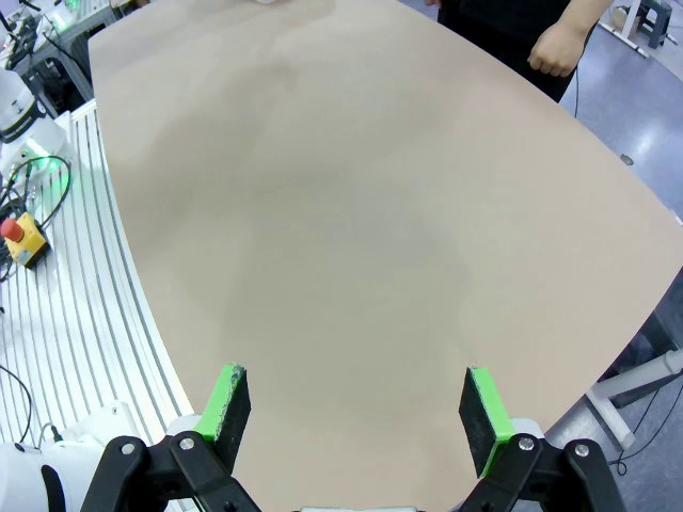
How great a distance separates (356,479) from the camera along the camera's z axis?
0.290m

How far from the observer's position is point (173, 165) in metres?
0.466

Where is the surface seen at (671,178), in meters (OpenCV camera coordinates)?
(1.718, -0.448, 1.448)

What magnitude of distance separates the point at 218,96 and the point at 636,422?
1.549m

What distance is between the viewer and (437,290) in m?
0.361

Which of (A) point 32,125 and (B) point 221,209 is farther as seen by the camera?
(A) point 32,125

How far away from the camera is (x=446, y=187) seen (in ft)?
1.358

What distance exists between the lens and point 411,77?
50.8 cm

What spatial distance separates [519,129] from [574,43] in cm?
29.5

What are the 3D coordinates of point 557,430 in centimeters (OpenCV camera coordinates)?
(70.0, 54.2, 104.2)

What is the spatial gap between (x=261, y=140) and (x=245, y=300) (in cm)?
21.7

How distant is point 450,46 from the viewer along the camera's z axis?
54.3 centimetres

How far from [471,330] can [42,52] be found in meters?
2.021

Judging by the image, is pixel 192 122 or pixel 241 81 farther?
pixel 241 81

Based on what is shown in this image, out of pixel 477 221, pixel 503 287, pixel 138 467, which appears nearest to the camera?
pixel 138 467

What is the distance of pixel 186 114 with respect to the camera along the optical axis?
51.3 cm

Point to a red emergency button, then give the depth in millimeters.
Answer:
(24,238), 557 millimeters

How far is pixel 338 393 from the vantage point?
32.5 centimetres
